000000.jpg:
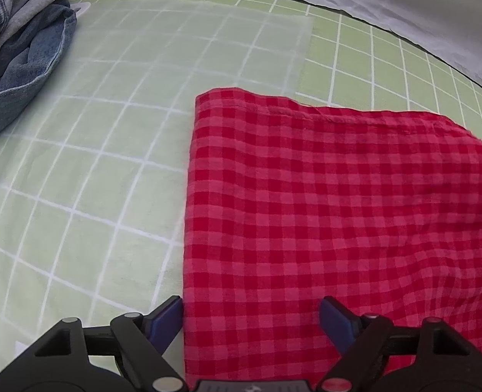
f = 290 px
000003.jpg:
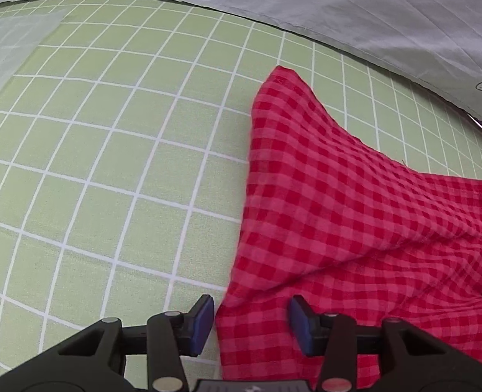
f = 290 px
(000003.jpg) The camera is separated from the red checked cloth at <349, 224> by 18.2 cm.
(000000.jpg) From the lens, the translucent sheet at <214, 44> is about 24.2 cm away.
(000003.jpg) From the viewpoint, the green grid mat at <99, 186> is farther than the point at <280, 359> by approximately 4.6 cm.
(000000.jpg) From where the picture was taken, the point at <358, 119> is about 19.0 cm away.
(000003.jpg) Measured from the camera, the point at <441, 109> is 34.4 cm away.
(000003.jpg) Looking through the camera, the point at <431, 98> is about 34.6 cm away.
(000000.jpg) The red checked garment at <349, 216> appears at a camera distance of 17.6 cm.
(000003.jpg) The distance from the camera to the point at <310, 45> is 30.9 cm.
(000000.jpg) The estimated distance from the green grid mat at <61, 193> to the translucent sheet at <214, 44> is 18.6 cm.
